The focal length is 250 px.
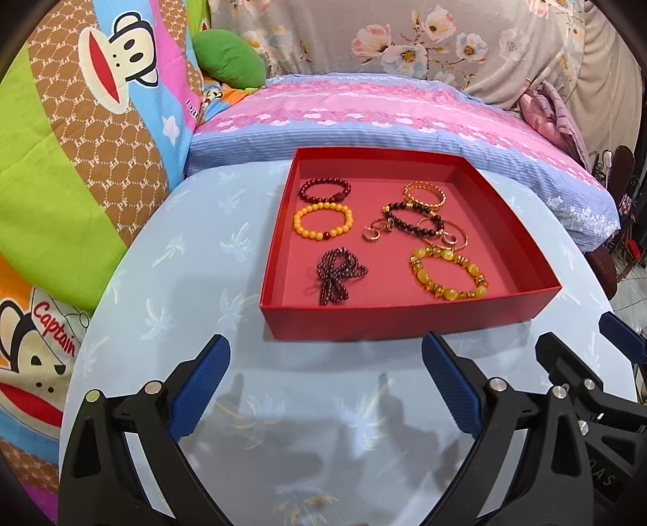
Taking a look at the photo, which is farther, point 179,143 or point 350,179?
point 179,143

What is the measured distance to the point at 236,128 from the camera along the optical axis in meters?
0.422

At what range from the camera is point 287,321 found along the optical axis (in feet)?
0.498

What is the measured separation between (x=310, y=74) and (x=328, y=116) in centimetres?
72.7

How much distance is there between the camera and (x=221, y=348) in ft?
0.338

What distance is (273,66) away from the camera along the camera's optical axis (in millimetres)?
842

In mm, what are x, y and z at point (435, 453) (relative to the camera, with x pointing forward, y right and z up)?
(116, 74, -126)

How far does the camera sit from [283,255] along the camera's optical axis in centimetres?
20.9

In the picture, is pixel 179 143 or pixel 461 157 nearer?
pixel 461 157

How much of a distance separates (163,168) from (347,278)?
34.1cm

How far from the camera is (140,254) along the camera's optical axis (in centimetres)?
24.6

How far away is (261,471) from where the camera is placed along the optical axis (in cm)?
11.3

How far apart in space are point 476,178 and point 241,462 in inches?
14.91

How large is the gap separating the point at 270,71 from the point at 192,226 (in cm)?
100.1

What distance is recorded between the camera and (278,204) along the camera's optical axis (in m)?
0.297

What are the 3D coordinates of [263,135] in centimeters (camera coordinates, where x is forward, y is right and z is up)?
(40.0, -10.8, 23.0)

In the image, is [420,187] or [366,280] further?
[420,187]

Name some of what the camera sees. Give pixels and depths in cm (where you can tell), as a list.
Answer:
- large yellow stone bracelet (449, 271)
- black bead bracelet (413, 219)
- dark red bead bracelet (324, 190)
- table (170, 259): 23.8 cm
- gold bangle (425, 194)
- red box (404, 320): 15.1 cm
